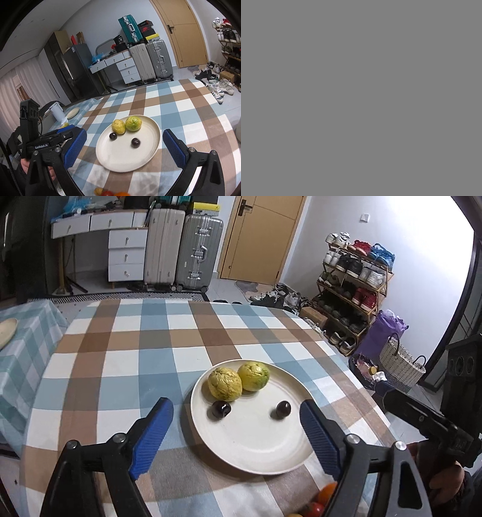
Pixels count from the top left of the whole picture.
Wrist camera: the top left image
Who's closer to the camera, the spot at pixel x=158, y=174 or the cream plate at x=120, y=160? Reply in plain English.
Should be the spot at pixel x=158, y=174.
Who's closer to the camera, the white jug at x=57, y=112 or the spot at pixel x=98, y=167? Reply in plain English.
Should be the spot at pixel x=98, y=167.
Who's closer to the camera, the spot at pixel x=199, y=74 or the spot at pixel x=121, y=63? Reply in plain English.
Should be the spot at pixel x=199, y=74.
Who's closer to the camera, the spot at pixel x=191, y=94 or the spot at pixel x=178, y=66? Reply in plain English.
Should be the spot at pixel x=191, y=94.
What's the depth to the spot at pixel x=127, y=65? Measure in cm. Reply in plain English.
Roughly 166.6 cm.
